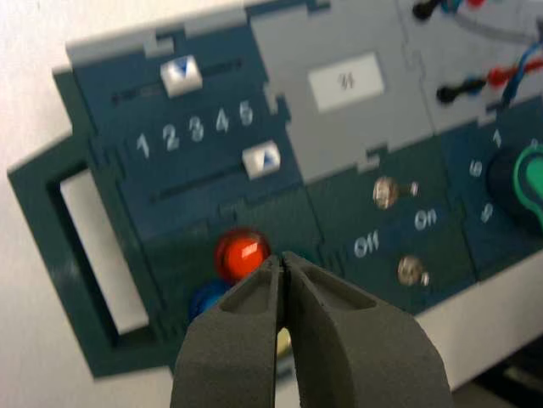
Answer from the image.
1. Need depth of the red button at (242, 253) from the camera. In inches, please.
about 8.1in
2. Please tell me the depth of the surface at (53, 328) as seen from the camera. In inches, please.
about 10.4in
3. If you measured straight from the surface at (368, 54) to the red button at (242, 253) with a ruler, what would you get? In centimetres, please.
about 15.1cm
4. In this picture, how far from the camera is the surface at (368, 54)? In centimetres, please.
about 23.9cm
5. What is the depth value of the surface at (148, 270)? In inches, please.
about 7.9in
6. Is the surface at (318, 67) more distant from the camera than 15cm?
yes
